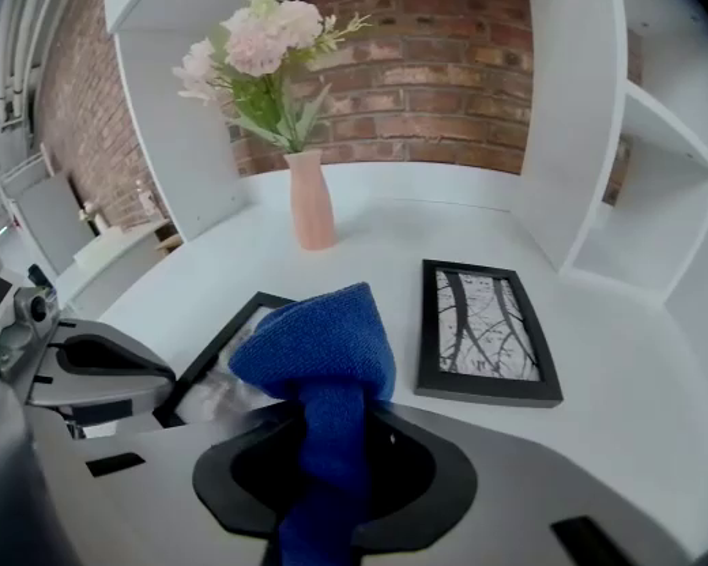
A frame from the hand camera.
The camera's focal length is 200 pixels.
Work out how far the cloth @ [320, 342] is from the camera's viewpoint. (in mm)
83 mm
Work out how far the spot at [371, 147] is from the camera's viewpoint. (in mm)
458 mm
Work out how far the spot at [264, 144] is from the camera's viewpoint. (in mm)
502 mm
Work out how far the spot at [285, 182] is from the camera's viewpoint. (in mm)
487 mm
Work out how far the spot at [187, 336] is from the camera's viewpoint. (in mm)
174 mm
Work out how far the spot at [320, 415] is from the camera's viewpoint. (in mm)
74 mm
